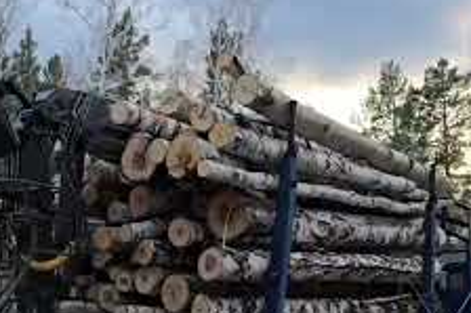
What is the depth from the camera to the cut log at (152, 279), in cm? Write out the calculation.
Edge pixels: (133, 275), (166, 275)
Physical size parallel to the image plane ≈ 29.3 cm
Size in the image = 166 - 133 = 33 px
Focal length ≈ 830 px
Distance from the camera = focal length · physical size / size in the image = 830 · 29.3 / 33 = 736.9 cm
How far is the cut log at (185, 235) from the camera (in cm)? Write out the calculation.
Edge pixels: (166, 232), (204, 232)
Physical size parallel to the image plane ≈ 32.9 cm
Size in the image = 204 - 166 = 38 px
Distance from the camera = focal length · physical size / size in the image = 830 · 32.9 / 38 = 718.6 cm
